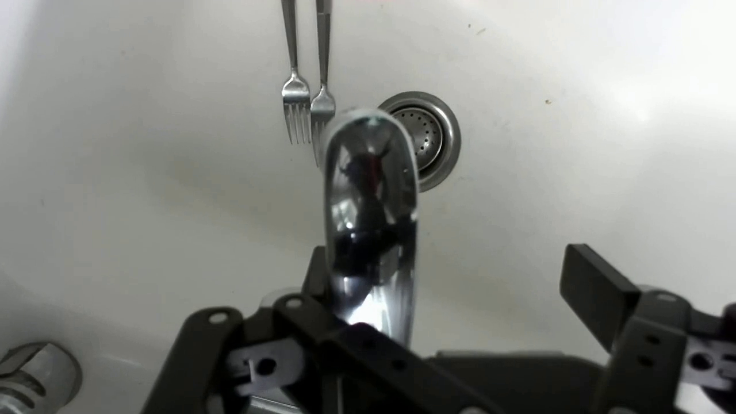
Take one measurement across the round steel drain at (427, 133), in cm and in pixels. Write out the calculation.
Physical size ≈ 10.6 cm
Edge pixels: (406, 92), (448, 174)
Apparent size = √((448 − 406)² + (174 − 92)²) = 92 px
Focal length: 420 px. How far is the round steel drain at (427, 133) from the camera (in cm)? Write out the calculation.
Distance = focal length × physical size / apparent size = 420 × 10.6 / 92 = 48.4 cm
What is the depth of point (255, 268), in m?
0.465
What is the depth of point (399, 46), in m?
0.446
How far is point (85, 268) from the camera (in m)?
0.306
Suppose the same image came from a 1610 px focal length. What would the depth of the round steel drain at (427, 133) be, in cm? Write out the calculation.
Distance = focal length × physical size / apparent size = 1610 × 10.6 / 92 = 185.5 cm
